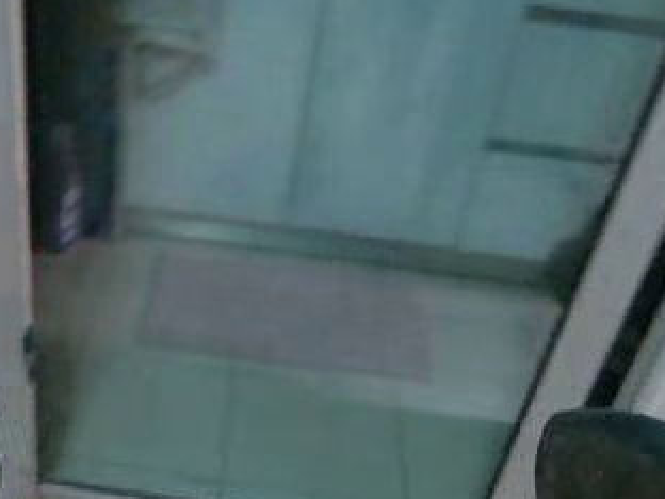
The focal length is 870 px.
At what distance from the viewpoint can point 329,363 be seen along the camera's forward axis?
0.979 meters

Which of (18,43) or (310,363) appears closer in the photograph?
(18,43)

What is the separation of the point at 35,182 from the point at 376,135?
1.099ft

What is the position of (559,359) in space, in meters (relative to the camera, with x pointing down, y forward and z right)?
(0.113, 0.912, 0.227)

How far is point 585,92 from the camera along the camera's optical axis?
82.9 centimetres

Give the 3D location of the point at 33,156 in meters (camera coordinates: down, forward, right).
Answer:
(-0.090, 0.823, -0.288)

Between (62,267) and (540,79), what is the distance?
51.4 cm

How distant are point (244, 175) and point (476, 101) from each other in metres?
0.230

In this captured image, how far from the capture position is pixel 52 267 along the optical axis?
927 millimetres

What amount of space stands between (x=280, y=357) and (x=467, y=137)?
315 millimetres

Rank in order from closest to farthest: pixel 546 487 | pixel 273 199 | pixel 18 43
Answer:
pixel 546 487 → pixel 18 43 → pixel 273 199

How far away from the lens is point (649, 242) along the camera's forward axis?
835 millimetres

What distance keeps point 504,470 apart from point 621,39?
46.4 centimetres

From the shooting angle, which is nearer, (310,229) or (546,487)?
(546,487)

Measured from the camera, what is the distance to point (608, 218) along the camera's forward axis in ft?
2.792

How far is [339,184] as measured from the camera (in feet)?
2.906

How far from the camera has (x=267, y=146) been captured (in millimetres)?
871

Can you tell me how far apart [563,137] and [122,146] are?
0.417 metres

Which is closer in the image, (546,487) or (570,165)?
(546,487)

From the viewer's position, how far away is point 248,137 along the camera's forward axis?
34.12 inches

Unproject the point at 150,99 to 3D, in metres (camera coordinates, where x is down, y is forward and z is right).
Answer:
(-0.145, 0.847, -0.177)

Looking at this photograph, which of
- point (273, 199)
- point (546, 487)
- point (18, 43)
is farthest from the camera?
point (273, 199)

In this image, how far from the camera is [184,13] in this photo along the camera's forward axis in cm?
81.8
